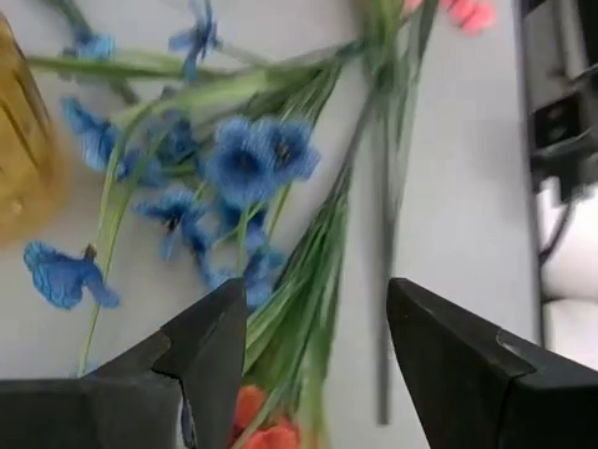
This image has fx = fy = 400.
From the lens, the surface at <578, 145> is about 312 millimeters away.
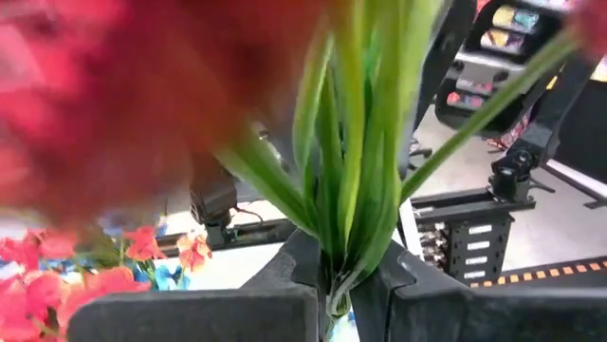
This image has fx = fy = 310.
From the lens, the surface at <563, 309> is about 35 millimeters away.
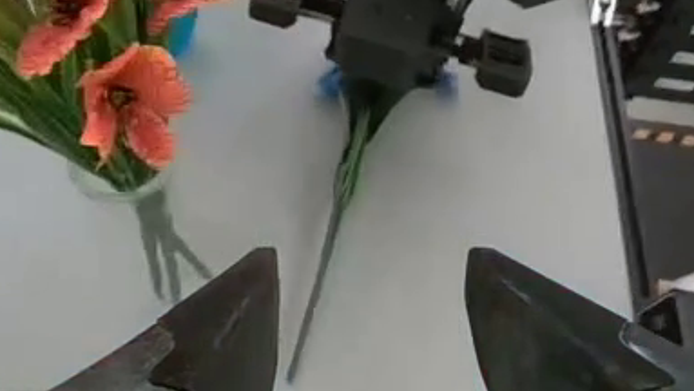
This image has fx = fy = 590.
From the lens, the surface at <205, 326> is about 73 millimeters away.
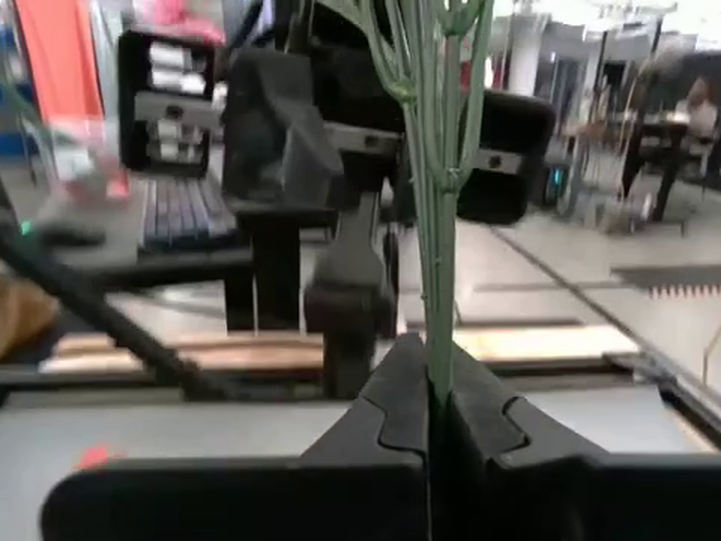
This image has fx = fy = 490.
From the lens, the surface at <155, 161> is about 199 millimeters away.
